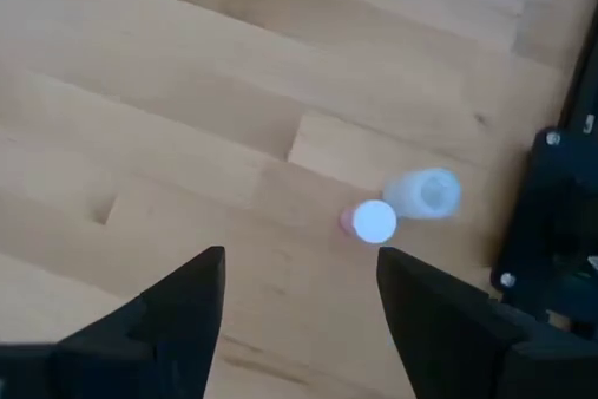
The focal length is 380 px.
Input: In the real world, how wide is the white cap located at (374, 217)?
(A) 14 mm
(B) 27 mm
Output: (B) 27 mm
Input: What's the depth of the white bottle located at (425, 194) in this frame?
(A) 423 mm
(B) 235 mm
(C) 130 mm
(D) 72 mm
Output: (B) 235 mm
